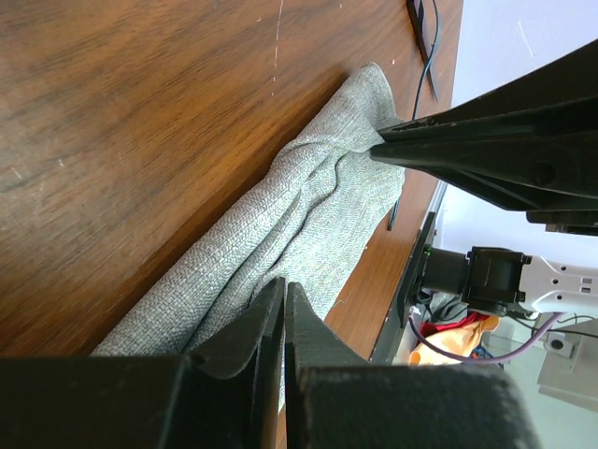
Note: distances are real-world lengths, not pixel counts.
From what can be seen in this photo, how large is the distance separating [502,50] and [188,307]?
2.213 feet

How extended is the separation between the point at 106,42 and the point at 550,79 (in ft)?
0.43

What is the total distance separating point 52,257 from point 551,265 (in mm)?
504

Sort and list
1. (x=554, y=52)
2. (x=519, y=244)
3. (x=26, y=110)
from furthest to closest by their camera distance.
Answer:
(x=519, y=244), (x=554, y=52), (x=26, y=110)

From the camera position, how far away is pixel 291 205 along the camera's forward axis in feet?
0.47

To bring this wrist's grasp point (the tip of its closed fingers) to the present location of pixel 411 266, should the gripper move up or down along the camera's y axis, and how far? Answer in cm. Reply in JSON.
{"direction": "down", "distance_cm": 2.9}

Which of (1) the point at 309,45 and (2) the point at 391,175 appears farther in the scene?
(2) the point at 391,175

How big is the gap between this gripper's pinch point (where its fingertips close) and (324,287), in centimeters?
3.3

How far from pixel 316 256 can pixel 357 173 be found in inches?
1.87

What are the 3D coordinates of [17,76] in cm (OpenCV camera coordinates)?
(-5.1, -2.7, 6.4)

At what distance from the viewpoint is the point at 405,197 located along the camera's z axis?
1.335ft

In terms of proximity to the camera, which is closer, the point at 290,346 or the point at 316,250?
the point at 290,346

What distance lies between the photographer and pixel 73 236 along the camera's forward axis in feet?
0.26

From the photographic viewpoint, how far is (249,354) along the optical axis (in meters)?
0.08

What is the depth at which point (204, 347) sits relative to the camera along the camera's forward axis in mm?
80

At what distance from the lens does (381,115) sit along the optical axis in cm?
18.5

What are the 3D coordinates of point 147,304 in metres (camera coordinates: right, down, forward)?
(-0.042, 0.020, 0.096)

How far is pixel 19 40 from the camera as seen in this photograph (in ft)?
0.21

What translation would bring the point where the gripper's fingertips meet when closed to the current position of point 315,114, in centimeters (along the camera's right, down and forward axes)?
(1.3, -7.7, 2.1)

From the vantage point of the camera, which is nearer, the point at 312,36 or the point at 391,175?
the point at 312,36

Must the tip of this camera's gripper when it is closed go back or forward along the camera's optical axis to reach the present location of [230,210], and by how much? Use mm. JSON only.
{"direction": "back", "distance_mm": 27}

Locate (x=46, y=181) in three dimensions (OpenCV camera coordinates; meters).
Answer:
(-0.051, -0.009, 0.071)

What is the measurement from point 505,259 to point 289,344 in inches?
18.45

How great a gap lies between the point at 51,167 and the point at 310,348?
6.5 centimetres

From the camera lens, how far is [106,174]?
0.269 ft

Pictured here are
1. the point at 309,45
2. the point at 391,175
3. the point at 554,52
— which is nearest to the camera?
the point at 309,45

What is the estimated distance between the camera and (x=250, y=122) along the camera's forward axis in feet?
0.41
